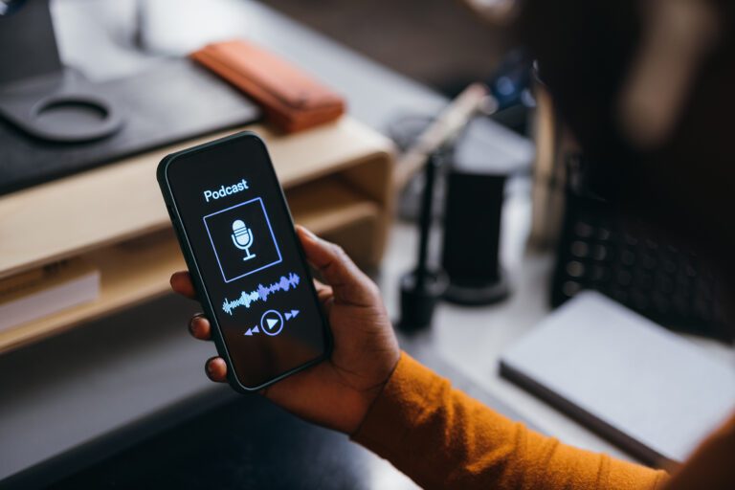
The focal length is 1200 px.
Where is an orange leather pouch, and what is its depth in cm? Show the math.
Position in the image: (273, 84)
Endpoints: (202, 48), (334, 119)
Span in the image = √((334 - 202)² + (119 - 48)²) = 150 px
Real span ≈ 15.0 cm
Distance = focal length × real span / span in the image = 1200 × 15.0 / 150 = 120.0 cm
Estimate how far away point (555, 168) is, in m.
1.269
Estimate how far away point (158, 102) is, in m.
1.184
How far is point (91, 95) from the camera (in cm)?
116.2
